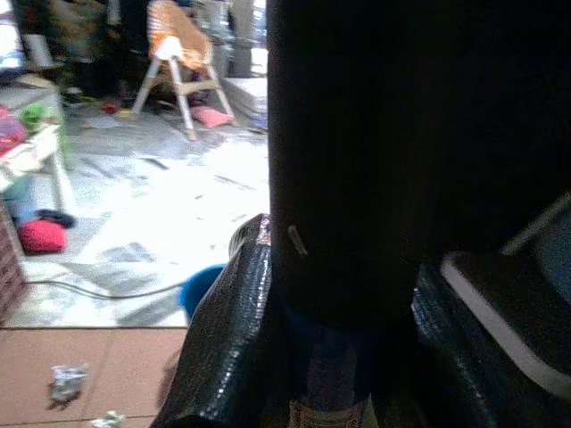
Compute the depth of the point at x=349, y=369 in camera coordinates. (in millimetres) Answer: Roughly 66 millimetres.
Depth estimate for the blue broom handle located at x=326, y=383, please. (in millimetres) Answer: That's 68 millimetres.
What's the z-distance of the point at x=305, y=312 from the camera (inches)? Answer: Approximately 2.4 inches.
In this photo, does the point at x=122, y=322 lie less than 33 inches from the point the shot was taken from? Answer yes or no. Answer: no
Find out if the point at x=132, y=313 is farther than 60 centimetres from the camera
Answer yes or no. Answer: yes
